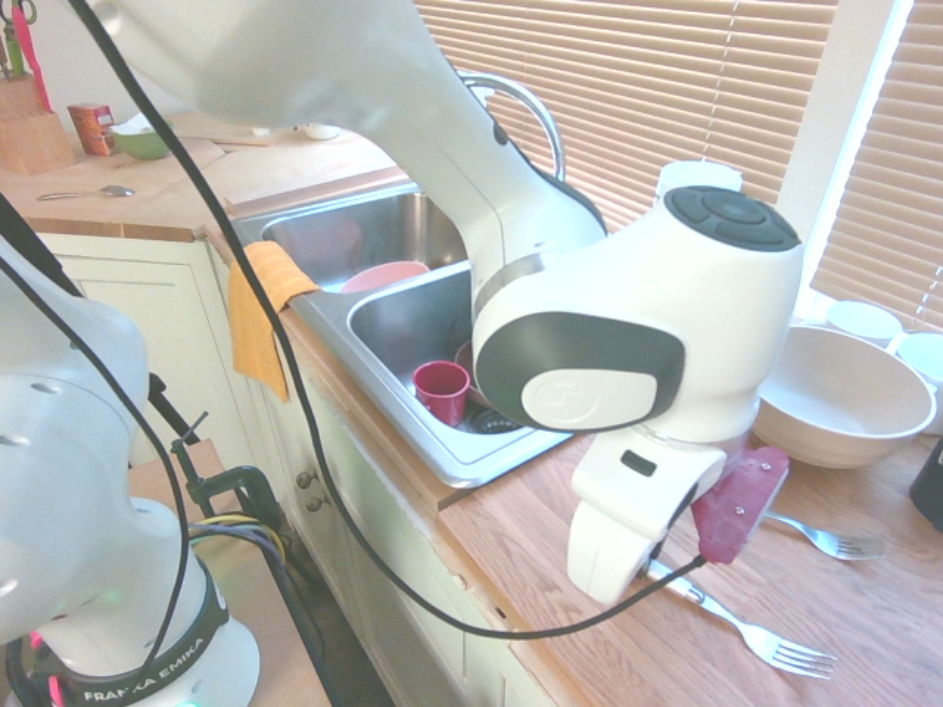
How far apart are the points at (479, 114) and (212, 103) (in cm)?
16.0
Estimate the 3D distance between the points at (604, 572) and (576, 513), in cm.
4.1
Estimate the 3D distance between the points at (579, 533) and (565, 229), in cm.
19.2
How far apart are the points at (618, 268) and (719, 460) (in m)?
0.14
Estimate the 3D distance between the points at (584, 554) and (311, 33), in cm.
32.5
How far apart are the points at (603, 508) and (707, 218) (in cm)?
17.9
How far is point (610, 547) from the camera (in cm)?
36.1
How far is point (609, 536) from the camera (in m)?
0.36
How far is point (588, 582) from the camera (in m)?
0.39
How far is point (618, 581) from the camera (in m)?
0.37
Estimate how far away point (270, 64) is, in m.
0.20
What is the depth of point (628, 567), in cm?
35.7
